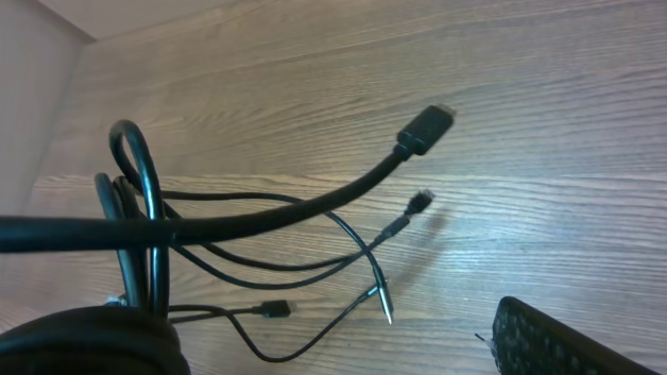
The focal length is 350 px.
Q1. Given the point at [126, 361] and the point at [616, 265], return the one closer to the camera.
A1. The point at [126, 361] is closest.

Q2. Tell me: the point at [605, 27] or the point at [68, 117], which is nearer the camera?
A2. Closer: the point at [605, 27]

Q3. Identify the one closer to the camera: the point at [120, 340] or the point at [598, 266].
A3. The point at [120, 340] is nearer the lens.

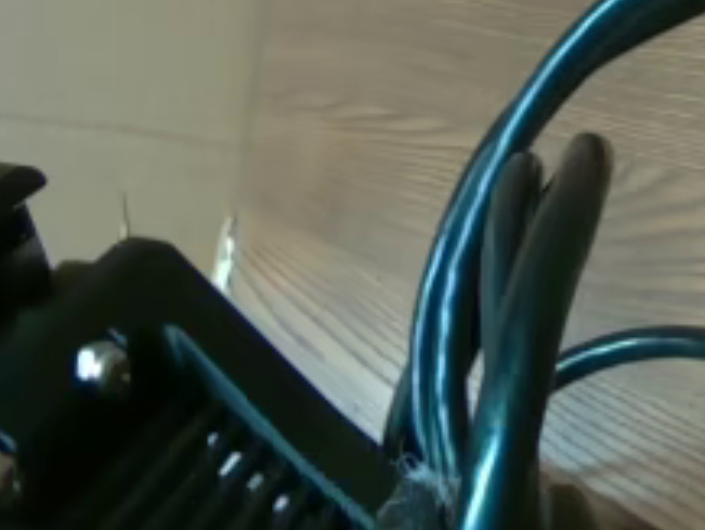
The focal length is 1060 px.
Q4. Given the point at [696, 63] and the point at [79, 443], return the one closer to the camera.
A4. The point at [79, 443] is closest.

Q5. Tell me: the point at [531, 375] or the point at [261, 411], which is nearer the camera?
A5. Closer: the point at [531, 375]

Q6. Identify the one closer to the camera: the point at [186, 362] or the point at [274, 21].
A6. The point at [186, 362] is nearer the lens.

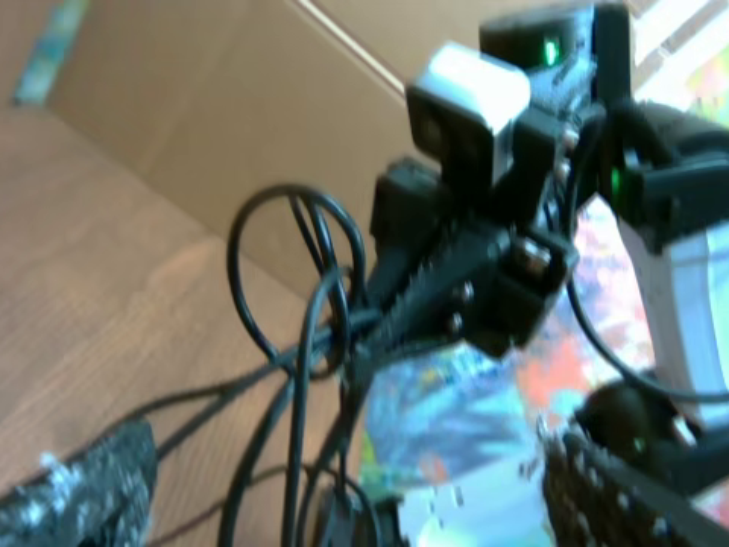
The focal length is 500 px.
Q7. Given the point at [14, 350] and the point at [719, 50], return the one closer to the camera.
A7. The point at [14, 350] is closest.

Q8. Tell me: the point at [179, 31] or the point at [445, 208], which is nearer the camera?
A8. Closer: the point at [445, 208]

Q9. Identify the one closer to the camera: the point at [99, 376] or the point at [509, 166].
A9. The point at [509, 166] is nearer the lens.

